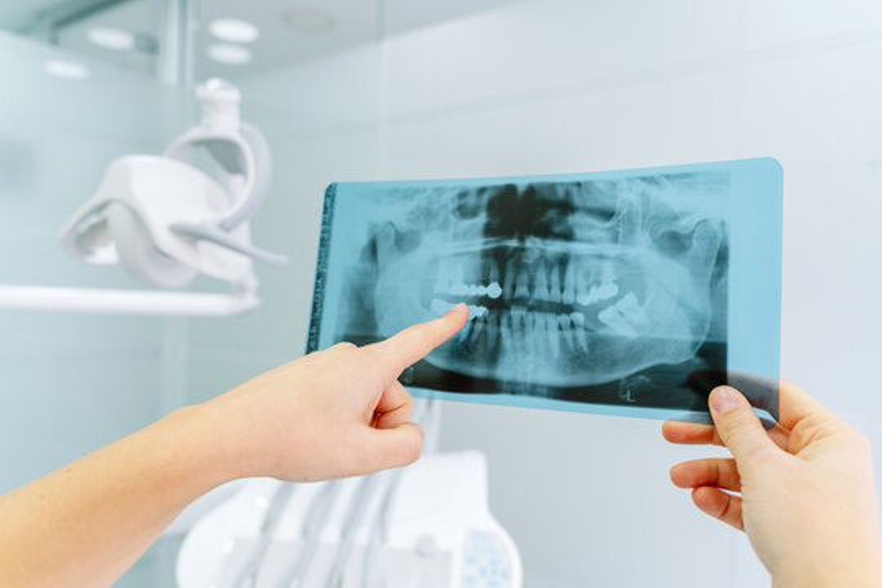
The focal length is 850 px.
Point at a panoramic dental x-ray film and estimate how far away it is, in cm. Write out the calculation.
Location: (564, 283)
Edges: (319, 276), (776, 289)
Size in pixels = sqrt((776 - 319)**2 + (289 - 276)**2) = 457 px
Physical size ~ 29.0 cm
Distance = focal length * physical size / size in pixels = 850 * 29.0 / 457 = 53.9 cm
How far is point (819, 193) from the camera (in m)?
0.679
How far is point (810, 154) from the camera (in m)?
0.683
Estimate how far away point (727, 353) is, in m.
0.499
